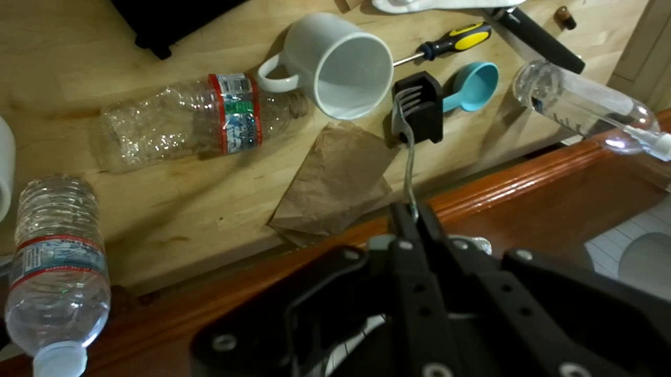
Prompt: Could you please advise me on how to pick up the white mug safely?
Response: Grip it gently by its handle or around its body, taking care not to knock it against anything hard.

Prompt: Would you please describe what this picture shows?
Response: A black gripper holds a fork over a light wooden surface scattered with clear plastic bottles, a white mug, a screwdriver, a blue scoop and a piece of brown paper.

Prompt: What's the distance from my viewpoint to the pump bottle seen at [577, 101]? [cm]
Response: 57.2 cm

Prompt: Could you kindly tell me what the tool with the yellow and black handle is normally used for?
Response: It is a screwdriver, normally used for tightening or loosening screws.

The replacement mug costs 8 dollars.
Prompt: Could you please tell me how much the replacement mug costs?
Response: The replacement mug costs 8 dollars.

